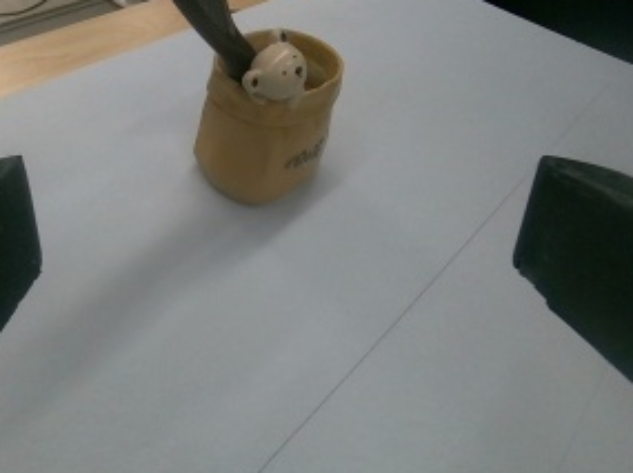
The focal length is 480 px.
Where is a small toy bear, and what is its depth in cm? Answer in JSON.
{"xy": [274, 78], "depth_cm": 22.8}
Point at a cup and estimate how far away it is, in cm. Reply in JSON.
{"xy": [260, 141], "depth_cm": 26.3}
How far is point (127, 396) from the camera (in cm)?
21.5
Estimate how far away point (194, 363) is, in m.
0.229
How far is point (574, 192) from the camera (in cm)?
7.4
